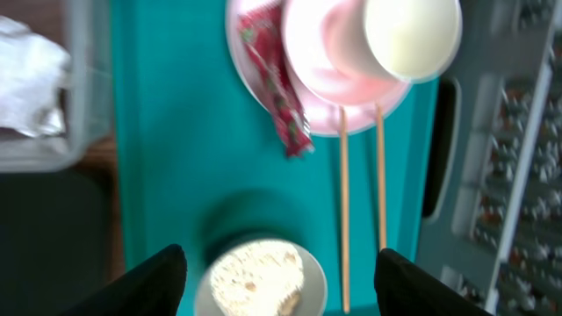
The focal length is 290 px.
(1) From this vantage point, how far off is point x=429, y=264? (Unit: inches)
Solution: Close to 12.1 in.
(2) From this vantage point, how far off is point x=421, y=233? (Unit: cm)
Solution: Looks like 32.1 cm.
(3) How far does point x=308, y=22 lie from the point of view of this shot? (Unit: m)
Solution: Close to 0.255 m.
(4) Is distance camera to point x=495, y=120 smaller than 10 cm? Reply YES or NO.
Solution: NO
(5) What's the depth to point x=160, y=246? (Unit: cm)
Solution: 27.2 cm, roughly.
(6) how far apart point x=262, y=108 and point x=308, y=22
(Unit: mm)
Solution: Roughly 87 mm in a straight line.
